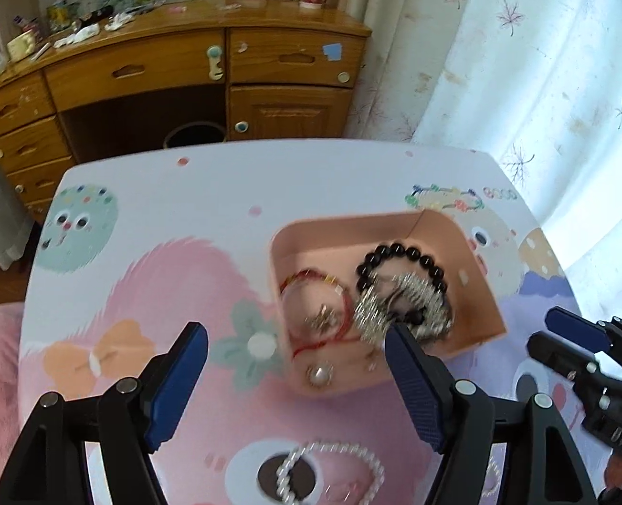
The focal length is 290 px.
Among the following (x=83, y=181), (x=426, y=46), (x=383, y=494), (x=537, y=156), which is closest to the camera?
(x=383, y=494)

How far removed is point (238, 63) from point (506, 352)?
0.744 metres

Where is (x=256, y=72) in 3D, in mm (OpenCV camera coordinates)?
(-128, -440, 613)

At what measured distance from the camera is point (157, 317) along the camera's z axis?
0.208 metres

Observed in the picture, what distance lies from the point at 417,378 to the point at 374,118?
0.712 metres

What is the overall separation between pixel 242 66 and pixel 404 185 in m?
0.521

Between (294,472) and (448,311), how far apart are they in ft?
0.556

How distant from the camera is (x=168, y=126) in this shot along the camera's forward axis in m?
0.976

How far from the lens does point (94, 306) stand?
7.86 inches

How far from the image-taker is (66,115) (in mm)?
534

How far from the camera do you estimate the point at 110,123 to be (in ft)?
2.630

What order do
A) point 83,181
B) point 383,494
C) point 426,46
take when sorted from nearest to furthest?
1. point 383,494
2. point 83,181
3. point 426,46

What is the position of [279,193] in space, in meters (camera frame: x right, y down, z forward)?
(-0.032, -0.060, 0.298)

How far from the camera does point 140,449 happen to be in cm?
4.7

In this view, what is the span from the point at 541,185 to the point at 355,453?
0.442 meters

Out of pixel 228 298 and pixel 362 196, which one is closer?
pixel 228 298

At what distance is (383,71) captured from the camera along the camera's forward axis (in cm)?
59.1

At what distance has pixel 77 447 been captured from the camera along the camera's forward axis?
0.159 ft

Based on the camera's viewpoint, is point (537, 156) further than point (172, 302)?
Yes

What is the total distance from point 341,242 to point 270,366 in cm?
12.3

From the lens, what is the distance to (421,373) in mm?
81

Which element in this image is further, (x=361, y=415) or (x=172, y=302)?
(x=172, y=302)

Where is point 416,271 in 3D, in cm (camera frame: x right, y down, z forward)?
(10.1, 1.8, 26.9)
